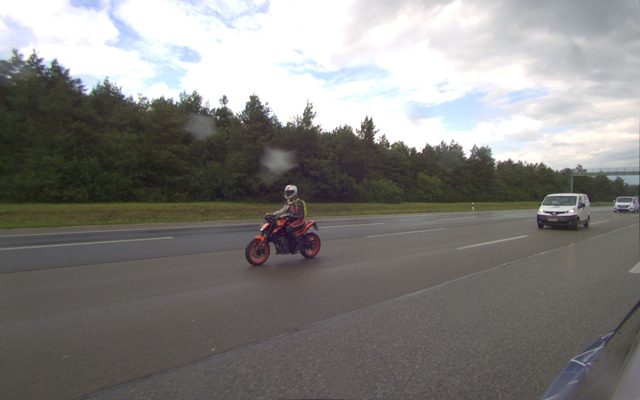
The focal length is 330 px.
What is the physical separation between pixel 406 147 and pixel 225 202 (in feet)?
157

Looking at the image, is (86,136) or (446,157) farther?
(446,157)

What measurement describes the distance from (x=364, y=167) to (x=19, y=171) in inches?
1431

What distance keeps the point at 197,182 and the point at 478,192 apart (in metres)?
54.4

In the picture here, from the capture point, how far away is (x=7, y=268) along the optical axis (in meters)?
6.71

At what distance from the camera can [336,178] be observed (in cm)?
3763

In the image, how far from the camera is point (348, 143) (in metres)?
49.5

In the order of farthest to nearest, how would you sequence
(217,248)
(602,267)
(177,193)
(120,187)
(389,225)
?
(177,193) → (120,187) → (389,225) → (217,248) → (602,267)

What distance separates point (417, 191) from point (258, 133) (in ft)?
119

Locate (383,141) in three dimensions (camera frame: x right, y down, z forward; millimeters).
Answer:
(12678, -9779, 61751)

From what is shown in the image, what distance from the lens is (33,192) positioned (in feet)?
70.8

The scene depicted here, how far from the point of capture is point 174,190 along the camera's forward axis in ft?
94.0

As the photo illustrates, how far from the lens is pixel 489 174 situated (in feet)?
225

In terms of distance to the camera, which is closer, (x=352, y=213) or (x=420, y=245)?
(x=420, y=245)

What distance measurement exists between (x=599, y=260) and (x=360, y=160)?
37.3m

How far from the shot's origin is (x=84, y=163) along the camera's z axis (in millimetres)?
23665

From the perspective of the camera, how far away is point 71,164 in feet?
77.3

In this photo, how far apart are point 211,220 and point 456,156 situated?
53.8 metres

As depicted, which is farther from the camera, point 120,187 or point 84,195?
point 120,187

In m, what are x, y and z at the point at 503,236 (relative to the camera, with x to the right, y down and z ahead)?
(7.37, 1.51, 12.96)

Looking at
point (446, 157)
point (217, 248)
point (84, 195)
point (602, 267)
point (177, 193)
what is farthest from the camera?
point (446, 157)

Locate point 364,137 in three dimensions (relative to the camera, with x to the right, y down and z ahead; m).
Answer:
(6.86, -7.87, 46.11)

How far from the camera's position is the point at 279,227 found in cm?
752
